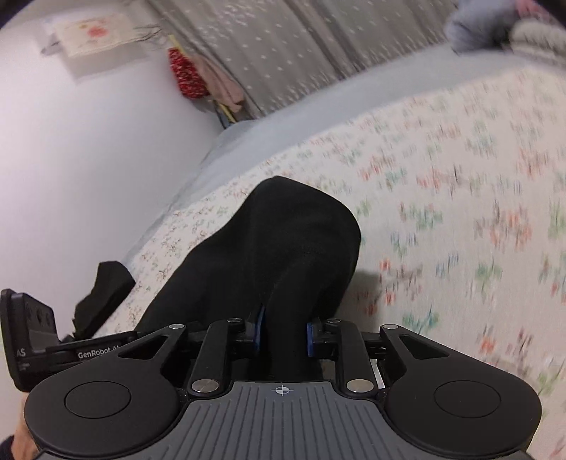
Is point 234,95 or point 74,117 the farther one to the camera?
point 234,95

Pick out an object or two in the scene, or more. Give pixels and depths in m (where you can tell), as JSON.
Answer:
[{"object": "white wall", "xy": [88, 159], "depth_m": 1.261}, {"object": "pants", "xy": [283, 248]}]

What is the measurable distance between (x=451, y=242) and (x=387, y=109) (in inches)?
18.34

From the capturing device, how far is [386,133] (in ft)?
1.45

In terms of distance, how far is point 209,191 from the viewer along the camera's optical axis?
2.677 ft

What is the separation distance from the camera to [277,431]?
43 mm

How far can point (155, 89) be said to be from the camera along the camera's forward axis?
5.691ft

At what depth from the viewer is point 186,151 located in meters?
1.95

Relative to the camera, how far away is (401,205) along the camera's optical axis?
0.925 ft

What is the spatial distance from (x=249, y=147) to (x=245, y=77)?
4.632 ft

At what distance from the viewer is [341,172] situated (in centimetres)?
41.9

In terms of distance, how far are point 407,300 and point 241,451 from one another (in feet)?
0.64

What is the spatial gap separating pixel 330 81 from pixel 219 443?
2.25 meters

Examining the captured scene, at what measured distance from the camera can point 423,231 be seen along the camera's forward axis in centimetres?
23.8

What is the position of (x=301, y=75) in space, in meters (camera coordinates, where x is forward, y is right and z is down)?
(1.823, 0.123, -1.370)

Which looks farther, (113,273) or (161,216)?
(161,216)

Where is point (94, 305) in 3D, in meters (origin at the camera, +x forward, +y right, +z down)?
(0.583, -0.530, 0.163)
